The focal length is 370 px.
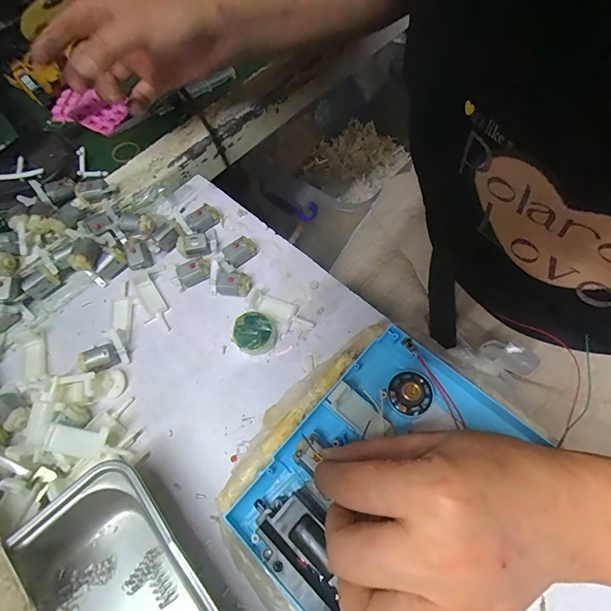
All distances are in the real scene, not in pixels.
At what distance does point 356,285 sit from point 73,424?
27.6 centimetres

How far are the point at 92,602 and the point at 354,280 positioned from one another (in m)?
0.33

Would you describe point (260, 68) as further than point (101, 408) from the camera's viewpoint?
Yes

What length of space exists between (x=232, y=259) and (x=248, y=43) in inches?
7.56

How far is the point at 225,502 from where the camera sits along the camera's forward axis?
228mm

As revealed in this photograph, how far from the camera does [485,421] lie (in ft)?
0.78

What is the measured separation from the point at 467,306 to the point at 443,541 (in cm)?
24.1

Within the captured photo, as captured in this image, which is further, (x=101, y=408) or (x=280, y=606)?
(x=101, y=408)

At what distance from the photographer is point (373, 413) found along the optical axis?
0.786 ft

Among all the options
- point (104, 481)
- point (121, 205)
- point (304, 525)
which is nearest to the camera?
point (304, 525)

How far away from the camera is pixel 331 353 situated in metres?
0.30

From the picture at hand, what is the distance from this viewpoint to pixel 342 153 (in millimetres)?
1026

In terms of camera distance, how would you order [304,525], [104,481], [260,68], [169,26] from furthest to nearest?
[260,68]
[169,26]
[104,481]
[304,525]

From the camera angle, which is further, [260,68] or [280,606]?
[260,68]

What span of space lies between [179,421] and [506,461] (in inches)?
8.74

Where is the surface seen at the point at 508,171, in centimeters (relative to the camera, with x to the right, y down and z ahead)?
(10.6, -7.0, 19.4)

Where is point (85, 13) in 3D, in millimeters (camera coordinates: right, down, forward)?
(-178, -236, 300)

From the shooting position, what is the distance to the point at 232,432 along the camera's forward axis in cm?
27.9

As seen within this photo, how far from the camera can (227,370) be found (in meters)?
0.30

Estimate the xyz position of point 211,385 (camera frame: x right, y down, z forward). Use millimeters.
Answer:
(-75, 64, 296)

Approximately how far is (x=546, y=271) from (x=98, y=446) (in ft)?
1.06

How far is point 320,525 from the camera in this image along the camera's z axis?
0.611ft

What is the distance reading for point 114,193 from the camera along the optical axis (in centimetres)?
36.2
